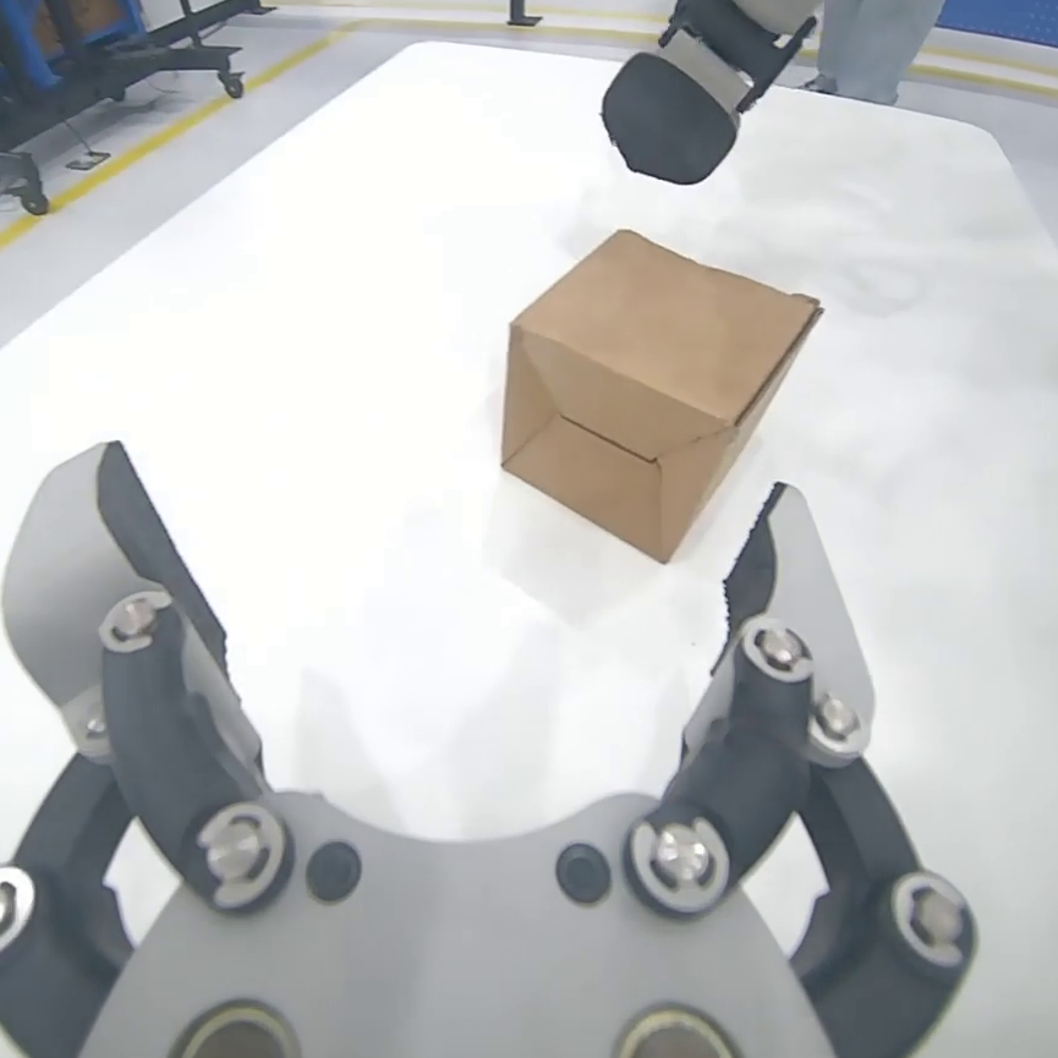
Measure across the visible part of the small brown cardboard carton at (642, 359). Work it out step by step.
Real size ≈ 10.8 cm
Edges: (559, 503), (699, 263)
Size in the image = sqrt((699 - 559)^2 + (503 - 263)^2) = 278 px
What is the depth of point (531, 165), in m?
0.454
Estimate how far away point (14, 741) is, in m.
0.188
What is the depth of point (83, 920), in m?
0.065
